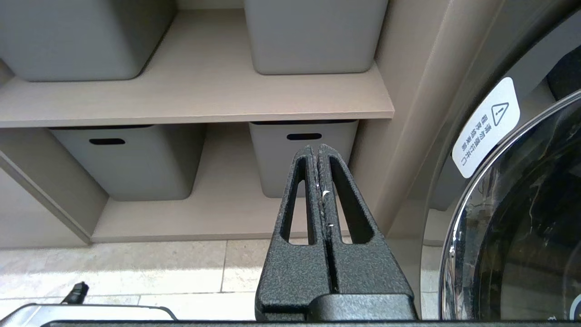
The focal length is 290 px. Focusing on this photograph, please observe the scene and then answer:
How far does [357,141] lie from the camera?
735mm

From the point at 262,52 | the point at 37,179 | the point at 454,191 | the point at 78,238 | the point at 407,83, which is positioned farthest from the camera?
the point at 78,238

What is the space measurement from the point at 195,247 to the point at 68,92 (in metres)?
0.473

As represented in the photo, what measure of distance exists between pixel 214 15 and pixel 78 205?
1.927 feet

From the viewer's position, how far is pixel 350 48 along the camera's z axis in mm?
520

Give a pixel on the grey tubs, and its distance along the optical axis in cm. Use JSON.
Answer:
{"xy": [279, 161], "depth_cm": 73.1}

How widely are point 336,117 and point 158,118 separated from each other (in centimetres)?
30.2

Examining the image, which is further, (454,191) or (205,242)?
(205,242)

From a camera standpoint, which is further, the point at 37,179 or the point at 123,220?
the point at 123,220

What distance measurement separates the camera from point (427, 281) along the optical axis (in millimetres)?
357

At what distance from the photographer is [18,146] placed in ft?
1.860

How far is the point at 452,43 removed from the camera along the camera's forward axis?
1.138 ft

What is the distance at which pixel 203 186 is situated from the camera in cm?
89.0

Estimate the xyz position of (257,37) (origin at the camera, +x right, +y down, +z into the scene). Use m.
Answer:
(-0.058, -0.220, 0.503)

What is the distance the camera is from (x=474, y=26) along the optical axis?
1.076 feet

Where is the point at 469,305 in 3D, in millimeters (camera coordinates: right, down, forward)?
(194, 152, 313)

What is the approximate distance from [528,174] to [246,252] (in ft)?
2.216

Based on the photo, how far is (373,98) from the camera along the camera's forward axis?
1.688 ft
